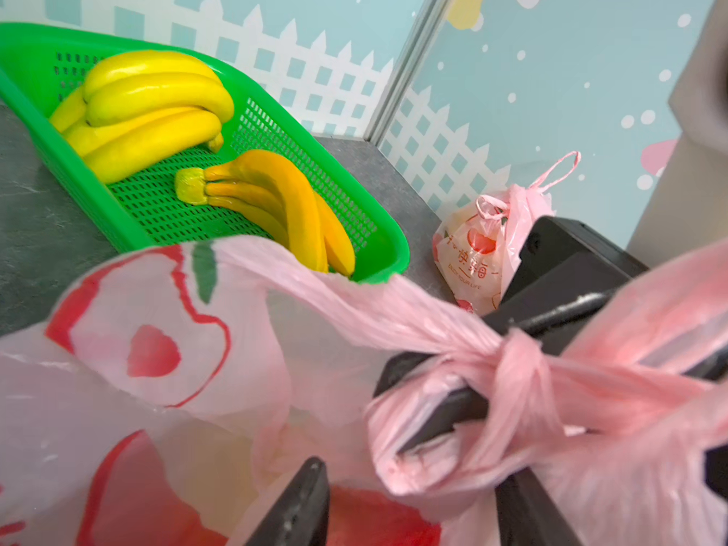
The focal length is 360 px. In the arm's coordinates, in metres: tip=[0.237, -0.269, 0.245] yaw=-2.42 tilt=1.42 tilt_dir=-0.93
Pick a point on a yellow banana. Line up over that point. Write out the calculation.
Yellow banana: at (139, 94)
Spot straight below the gripper: (411, 497)
Gap right in the picture ≈ -0.245 m
Gap up in the picture ≈ 0.345 m
Picture right, in the arm's axes = (cos(yaw), sin(yaw)) = (cos(-2.42), sin(-2.42)) = (-0.751, -0.661)
Picture up, in the arm's axes = (-sin(yaw), cos(yaw)) = (0.661, -0.751)
Move = gap right · picture right + gap up · picture up = -0.245 · (-0.751, -0.661) + 0.345 · (0.661, -0.751) = (0.412, -0.097) m
Target = tip + move = (0.237, -0.269) + (0.412, -0.097) = (0.649, -0.366) m
Distance to move = √(0.412² + (-0.097)²) = 0.423 m
Lined up already (within 0.02 m)? 0.423 ≥ 0.02, so no
